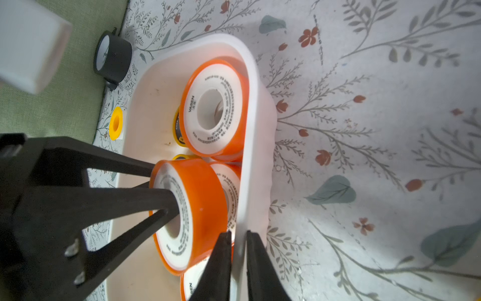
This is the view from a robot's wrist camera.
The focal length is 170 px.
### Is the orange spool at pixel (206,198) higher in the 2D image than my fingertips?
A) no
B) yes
B) yes

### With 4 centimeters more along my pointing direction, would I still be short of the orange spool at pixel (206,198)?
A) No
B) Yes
A) No

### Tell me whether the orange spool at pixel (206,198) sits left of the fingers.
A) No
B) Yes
B) Yes

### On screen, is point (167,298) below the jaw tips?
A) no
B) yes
B) yes

